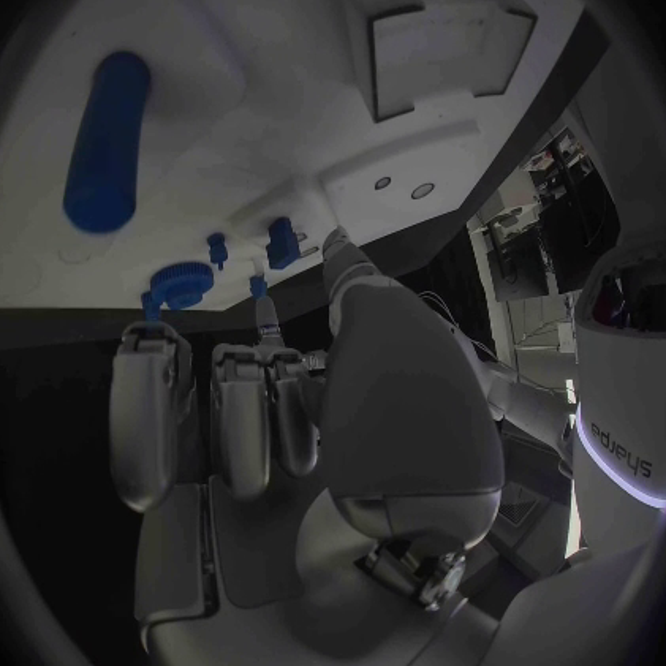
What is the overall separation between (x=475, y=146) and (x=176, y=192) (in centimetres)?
19.7

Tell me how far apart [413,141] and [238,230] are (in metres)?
0.126

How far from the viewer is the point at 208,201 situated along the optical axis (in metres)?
0.101

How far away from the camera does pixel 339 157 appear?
0.110m

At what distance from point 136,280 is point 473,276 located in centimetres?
157.0

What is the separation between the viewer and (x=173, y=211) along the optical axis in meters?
0.092

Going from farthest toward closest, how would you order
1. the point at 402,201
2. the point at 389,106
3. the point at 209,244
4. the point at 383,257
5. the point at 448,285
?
the point at 448,285, the point at 383,257, the point at 402,201, the point at 209,244, the point at 389,106

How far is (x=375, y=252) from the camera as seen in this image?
0.330 m

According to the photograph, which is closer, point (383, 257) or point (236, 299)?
point (236, 299)

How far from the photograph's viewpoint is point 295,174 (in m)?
0.112

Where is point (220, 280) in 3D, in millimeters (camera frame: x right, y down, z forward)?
(-126, -47, 215)

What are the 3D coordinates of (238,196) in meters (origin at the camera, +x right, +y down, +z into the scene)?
(-0.057, -0.066, 0.110)

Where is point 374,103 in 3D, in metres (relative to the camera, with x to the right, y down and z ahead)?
(0.016, -0.067, 0.060)

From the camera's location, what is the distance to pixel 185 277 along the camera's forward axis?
149mm

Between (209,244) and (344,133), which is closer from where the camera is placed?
(344,133)

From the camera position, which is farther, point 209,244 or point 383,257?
point 383,257

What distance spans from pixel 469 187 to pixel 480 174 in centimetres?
2.3

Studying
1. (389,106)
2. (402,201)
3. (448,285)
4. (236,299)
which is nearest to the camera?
(389,106)

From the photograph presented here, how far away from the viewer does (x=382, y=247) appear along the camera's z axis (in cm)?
31.7

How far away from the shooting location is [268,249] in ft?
0.460

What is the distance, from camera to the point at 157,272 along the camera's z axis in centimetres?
13.8

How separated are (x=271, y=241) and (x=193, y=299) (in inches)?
3.95

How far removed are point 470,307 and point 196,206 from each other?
1.490 metres
